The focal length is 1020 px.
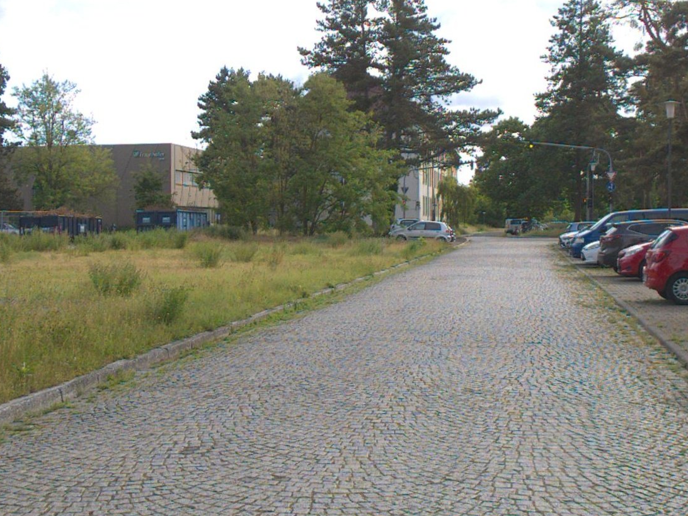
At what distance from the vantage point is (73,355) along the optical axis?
1070 cm

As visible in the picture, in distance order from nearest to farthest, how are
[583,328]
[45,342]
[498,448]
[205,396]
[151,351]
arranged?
[498,448], [205,396], [45,342], [151,351], [583,328]

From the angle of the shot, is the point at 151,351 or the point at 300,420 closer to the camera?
the point at 300,420

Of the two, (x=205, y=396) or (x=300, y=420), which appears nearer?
(x=300, y=420)

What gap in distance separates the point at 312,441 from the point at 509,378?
3.33 m

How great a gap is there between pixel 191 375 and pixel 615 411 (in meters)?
4.23

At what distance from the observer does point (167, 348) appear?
1240 centimetres

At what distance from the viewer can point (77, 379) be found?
32.7 ft

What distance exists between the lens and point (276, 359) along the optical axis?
1155cm

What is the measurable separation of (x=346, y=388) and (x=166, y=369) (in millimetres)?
2746

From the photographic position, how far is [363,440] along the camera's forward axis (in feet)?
24.1

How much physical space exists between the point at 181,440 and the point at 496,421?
2448 mm

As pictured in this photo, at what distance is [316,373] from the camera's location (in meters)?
10.3

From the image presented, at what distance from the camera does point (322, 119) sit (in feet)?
206

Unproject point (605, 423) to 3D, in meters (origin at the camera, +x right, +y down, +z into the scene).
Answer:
(2.04, 1.23, 8.14)

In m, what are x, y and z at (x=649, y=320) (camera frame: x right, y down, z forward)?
(4.80, 0.93, 16.36)

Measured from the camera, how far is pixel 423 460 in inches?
267

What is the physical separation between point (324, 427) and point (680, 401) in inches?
141

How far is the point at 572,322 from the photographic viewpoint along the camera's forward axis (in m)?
15.6

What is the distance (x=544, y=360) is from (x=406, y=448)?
4674 mm

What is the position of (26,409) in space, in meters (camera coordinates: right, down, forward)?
(-2.75, 1.26, 8.72)

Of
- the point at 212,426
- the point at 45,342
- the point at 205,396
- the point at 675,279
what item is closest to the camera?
the point at 212,426

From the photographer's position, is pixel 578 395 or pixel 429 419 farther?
pixel 578 395
